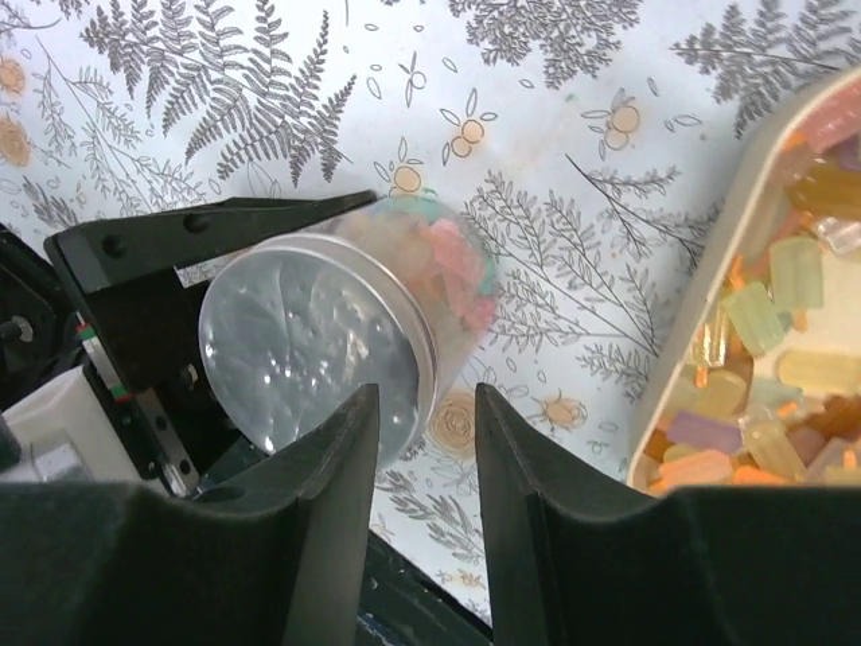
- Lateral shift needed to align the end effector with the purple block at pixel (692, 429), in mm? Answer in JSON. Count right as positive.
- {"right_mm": 109}
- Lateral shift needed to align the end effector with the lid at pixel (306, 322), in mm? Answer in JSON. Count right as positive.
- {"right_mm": -38}
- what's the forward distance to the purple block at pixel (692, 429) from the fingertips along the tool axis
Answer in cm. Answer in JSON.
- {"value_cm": 2.7}
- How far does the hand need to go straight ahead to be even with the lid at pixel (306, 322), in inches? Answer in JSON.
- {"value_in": 1.1}
